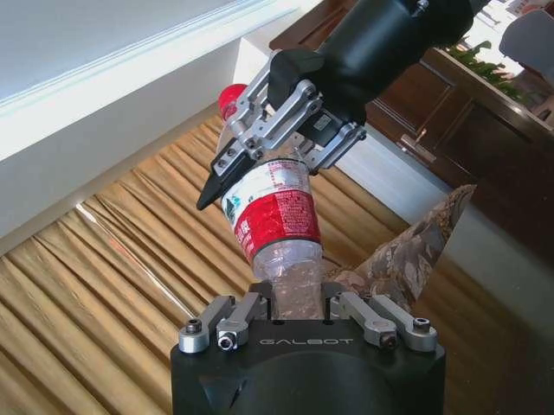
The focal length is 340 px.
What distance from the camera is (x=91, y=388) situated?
1.824m

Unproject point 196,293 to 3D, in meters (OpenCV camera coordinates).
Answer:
(-0.536, 0.532, 2.218)

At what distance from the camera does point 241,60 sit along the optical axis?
2.426m

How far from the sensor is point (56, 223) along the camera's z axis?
2186 mm

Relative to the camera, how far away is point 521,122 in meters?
2.219

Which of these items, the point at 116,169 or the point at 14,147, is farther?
the point at 116,169

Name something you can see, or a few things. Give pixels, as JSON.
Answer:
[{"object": "red cap", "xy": [232, 97]}]

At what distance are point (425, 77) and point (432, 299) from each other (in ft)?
5.437

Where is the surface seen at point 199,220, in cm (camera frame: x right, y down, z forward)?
(-57.8, 6.5, 250.1)

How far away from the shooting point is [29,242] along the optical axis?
6.864 feet

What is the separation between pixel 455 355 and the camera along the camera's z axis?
2506mm

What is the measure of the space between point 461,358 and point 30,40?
127.07 inches

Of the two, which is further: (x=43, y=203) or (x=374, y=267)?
(x=43, y=203)

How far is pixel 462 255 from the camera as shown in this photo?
7.582 feet

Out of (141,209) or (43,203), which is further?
(141,209)

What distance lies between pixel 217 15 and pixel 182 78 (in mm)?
607

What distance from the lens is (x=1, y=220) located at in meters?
1.757

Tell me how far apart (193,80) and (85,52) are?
654 millimetres
